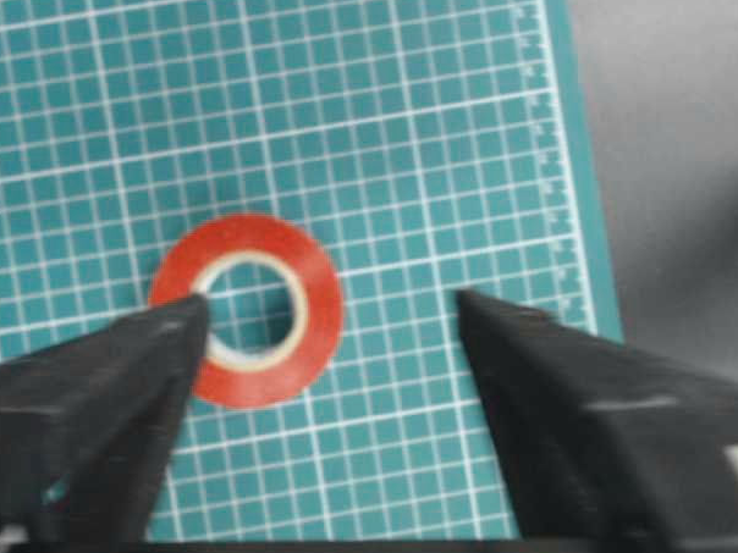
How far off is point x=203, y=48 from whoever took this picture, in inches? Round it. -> 10 inches.
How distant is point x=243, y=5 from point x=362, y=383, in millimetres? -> 135 millimetres.
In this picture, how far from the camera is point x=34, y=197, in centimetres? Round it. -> 26 centimetres.
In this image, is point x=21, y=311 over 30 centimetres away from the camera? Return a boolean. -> False
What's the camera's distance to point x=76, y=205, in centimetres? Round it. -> 26 centimetres.
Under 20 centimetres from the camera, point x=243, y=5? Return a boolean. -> False
